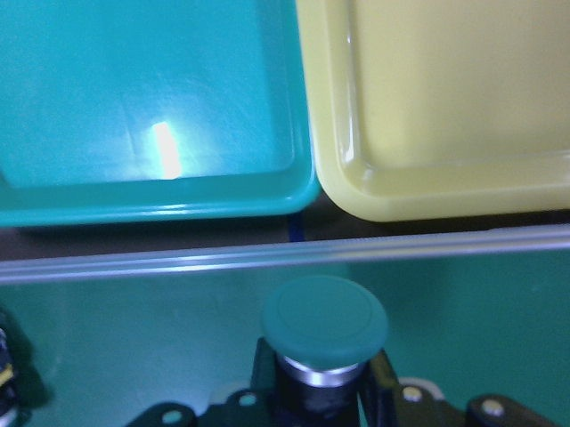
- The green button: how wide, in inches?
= 1.5
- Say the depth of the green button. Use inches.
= 4.9
